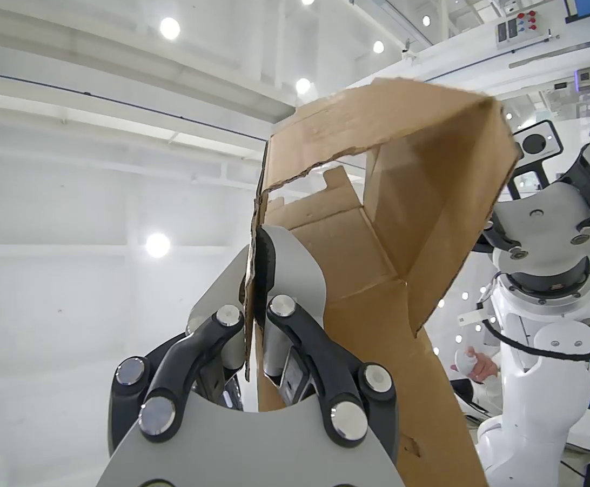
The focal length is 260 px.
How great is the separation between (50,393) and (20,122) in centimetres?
408.8

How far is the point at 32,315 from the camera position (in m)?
3.312

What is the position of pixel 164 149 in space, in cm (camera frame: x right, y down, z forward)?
(-230.3, -161.9, 423.1)

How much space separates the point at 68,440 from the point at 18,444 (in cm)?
70.7

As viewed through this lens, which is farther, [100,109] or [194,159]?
[194,159]

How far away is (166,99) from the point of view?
4.049 metres

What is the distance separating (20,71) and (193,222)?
3211 mm

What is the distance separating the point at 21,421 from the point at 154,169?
14.740ft

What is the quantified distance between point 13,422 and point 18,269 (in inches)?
93.85

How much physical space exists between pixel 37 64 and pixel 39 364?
4355 mm

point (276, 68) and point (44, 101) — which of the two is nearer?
point (44, 101)

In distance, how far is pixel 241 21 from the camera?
427.1 cm

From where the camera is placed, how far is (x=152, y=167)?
421.2cm

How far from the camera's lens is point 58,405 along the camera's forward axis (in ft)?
11.750

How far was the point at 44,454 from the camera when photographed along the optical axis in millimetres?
3471

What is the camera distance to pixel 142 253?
423.2cm

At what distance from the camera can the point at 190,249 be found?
4.737 m

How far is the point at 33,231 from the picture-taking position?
10.668 feet

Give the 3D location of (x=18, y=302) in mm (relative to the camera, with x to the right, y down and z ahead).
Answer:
(-4028, 872, 3189)

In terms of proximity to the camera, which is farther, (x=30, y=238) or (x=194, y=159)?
(x=194, y=159)

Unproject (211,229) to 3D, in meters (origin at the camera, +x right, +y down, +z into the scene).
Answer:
(-1.702, -0.248, 4.961)
